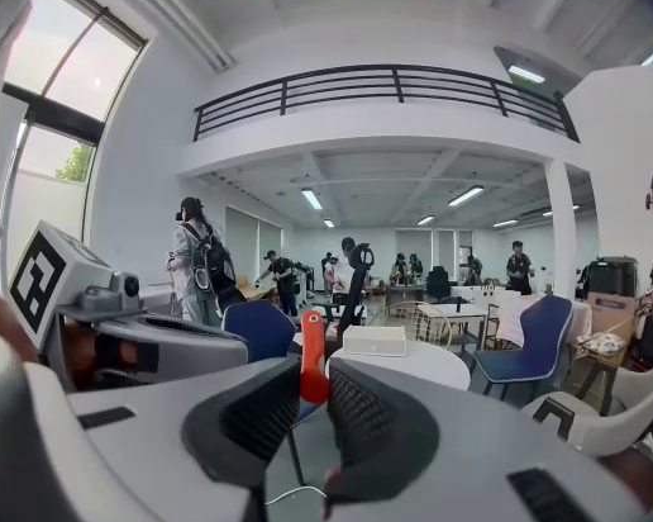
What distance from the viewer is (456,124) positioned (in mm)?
1675

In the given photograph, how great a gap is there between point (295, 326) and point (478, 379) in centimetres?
179.6

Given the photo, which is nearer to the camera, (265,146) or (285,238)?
(265,146)

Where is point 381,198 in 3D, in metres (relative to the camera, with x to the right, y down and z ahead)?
(1.373, -1.561, 4.552)

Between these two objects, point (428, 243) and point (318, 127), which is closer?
point (318, 127)

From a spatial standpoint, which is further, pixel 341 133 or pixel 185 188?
pixel 185 188

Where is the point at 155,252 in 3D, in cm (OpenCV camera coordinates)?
(-232.3, -12.5, 204.4)

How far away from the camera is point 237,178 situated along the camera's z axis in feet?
10.746

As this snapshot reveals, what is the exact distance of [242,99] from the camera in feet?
7.367

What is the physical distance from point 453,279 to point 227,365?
20.634 ft

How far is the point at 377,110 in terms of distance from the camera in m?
1.813

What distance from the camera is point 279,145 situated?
6.564 feet

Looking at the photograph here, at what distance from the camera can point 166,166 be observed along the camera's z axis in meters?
2.069

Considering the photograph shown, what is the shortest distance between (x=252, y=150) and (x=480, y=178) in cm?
401.6

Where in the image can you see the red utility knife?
(313, 355)

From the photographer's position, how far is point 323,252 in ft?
18.478

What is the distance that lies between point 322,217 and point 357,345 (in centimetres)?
473.8

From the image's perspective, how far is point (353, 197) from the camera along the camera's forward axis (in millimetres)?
4562
